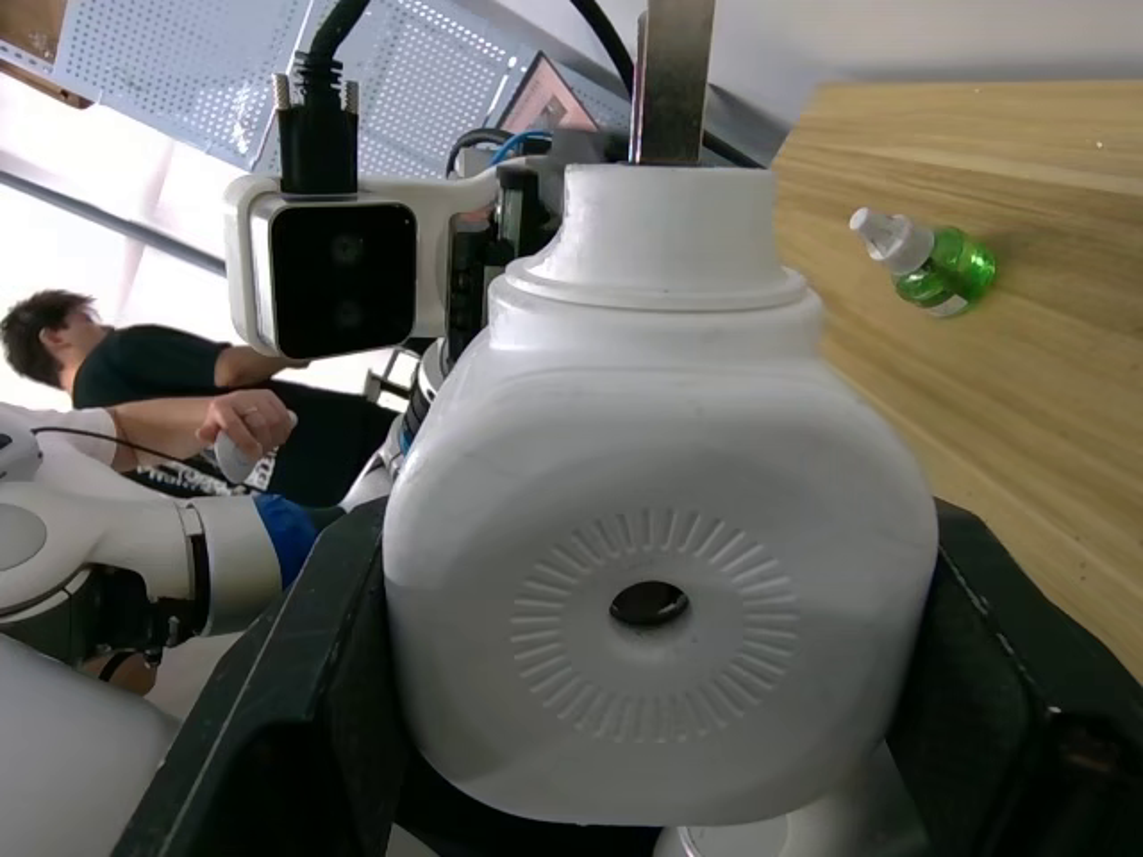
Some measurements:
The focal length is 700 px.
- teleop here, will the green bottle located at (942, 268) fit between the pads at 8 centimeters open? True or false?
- true
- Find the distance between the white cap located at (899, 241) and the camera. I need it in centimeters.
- 38.2 centimeters
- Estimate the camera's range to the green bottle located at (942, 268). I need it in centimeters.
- 38.5 centimeters
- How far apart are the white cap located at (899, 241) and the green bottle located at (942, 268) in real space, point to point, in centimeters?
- 2.9 centimeters
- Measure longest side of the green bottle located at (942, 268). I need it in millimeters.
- 84 millimeters
